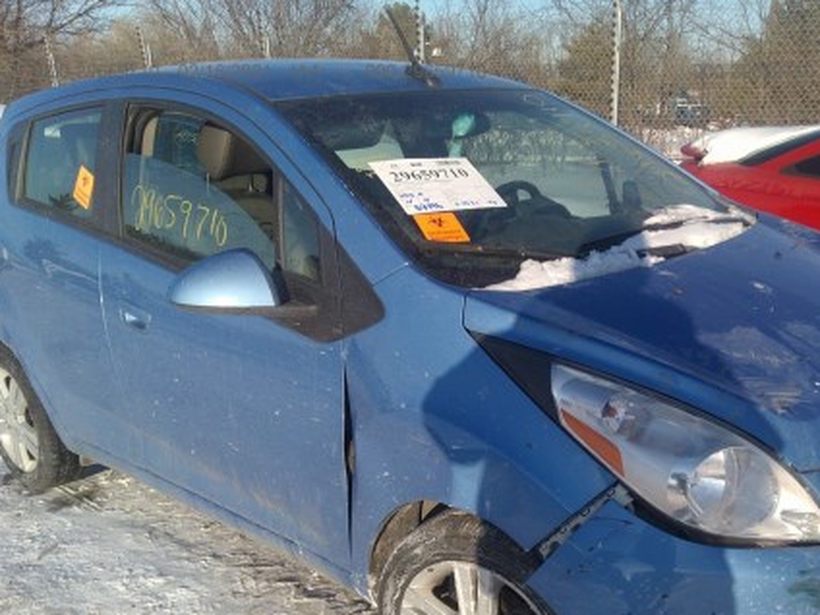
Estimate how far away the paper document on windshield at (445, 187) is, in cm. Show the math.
Endpoints: (368, 164), (506, 205)
True span ≈ 41.7 cm
Span in pixels = √((506 − 368)² + (205 − 164)²) = 144 px
Focal length ≈ 940 px
Distance from the camera = focal length × true span ÷ span in pixels = 940 × 41.7 ÷ 144 = 272.2 cm
